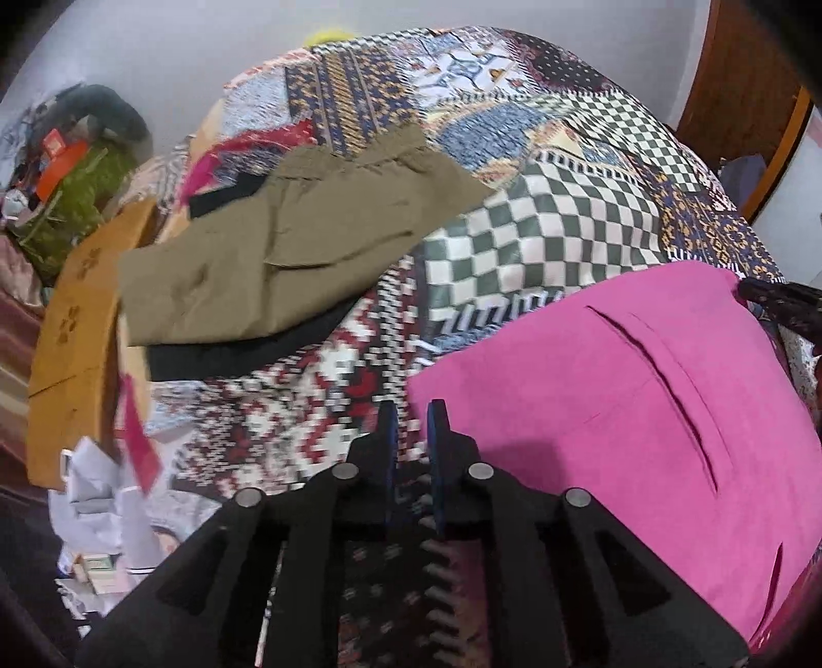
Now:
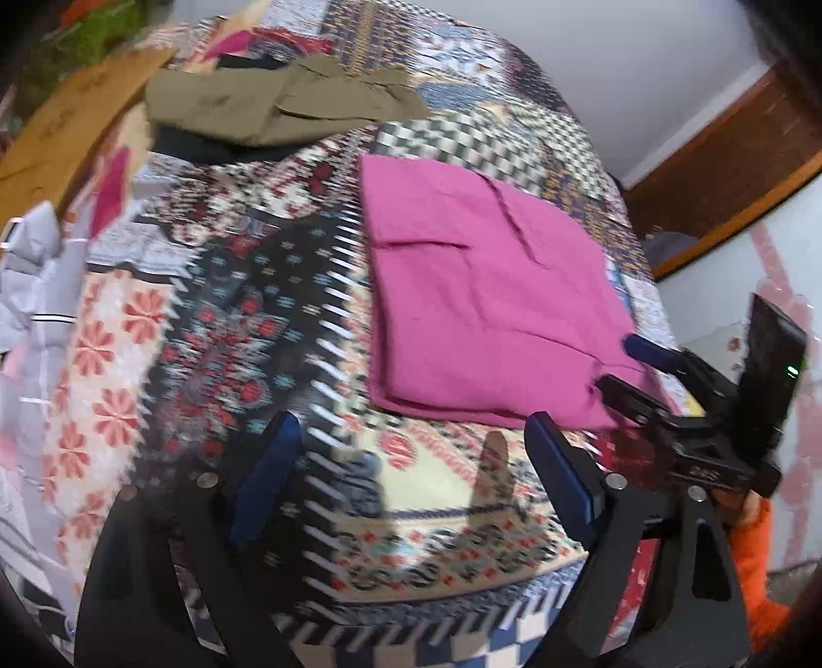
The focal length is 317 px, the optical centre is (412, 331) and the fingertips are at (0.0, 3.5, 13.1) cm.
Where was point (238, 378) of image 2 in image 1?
out of view
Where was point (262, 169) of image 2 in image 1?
[287, 375]
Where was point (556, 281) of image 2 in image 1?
[744, 482]
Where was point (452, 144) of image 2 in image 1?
[539, 244]
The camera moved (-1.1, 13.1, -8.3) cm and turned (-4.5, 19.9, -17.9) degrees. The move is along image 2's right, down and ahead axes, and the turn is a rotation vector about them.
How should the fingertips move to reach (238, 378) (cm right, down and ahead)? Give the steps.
Same point in image 1: out of view, so can't triangulate
Depth by eye ≈ 13.0 cm
Right of the camera ≈ -8.1 cm
Down from the camera ≈ 2.2 cm
Offset = (right, down, depth) - fingertips = (-8.1, 2.2, 13.0) - (0.0, 3.5, 13.1) = (-8.1, -1.3, -0.1) cm
Between the fingers? no
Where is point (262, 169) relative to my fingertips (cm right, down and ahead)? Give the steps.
Same point in image 1: (287, 375)
Lens distortion: too large to triangulate
Depth by eye ≈ 24.9 cm
Right of the camera ≈ -14.4 cm
Down from the camera ≈ -15.5 cm
Offset = (right, down, depth) - fingertips = (-14.4, -15.5, 24.9) - (0.0, 3.5, 13.1) = (-14.4, -19.0, 11.8) cm
Between the fingers? no
